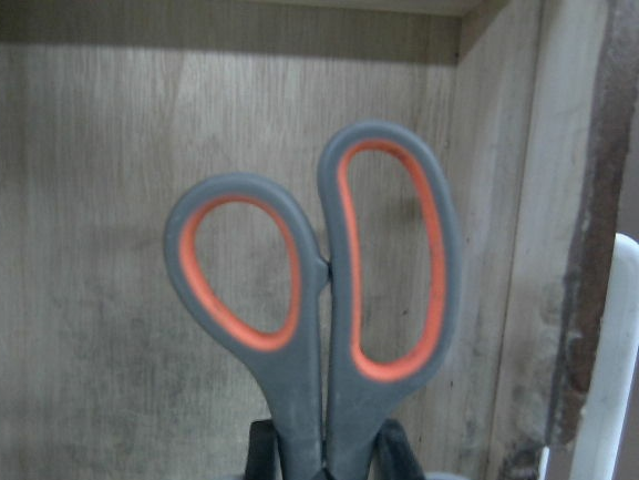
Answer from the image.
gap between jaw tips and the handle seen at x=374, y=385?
Approx. 32 millimetres.
